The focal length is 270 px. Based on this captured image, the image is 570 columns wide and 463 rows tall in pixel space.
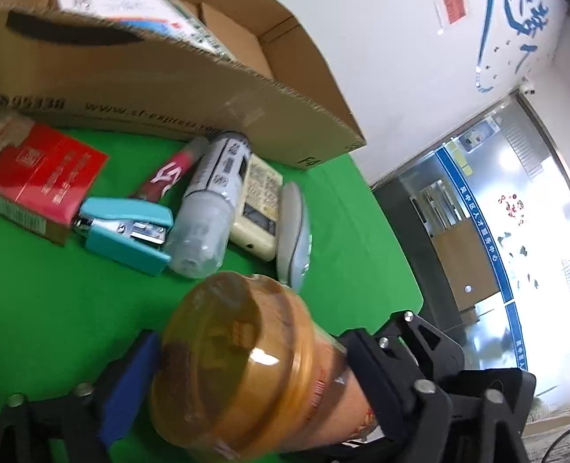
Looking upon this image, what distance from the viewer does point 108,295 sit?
0.124 metres

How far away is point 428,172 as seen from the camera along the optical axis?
7.510 ft

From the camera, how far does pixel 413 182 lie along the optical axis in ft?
7.855

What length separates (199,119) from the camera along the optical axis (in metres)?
0.190

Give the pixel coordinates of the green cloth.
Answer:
[20, 299]

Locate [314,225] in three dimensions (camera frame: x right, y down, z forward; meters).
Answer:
(0.037, -0.008, 0.341)

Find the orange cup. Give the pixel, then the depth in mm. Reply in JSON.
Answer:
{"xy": [235, 365], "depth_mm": 79}

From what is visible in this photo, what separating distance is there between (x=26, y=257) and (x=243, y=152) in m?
0.177

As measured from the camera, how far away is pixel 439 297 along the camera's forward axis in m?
2.286

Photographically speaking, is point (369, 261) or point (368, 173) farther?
point (368, 173)

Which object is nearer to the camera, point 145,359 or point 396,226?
point 145,359

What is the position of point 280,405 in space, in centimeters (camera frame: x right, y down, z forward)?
(0.0, 5.7, 7.5)

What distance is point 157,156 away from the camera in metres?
0.193

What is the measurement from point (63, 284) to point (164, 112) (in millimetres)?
132

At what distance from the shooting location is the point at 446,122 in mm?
1807

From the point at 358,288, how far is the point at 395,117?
1.503 metres

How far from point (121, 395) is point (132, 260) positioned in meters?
0.087

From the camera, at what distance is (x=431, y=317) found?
232.8 cm

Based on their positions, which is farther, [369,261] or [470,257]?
[470,257]
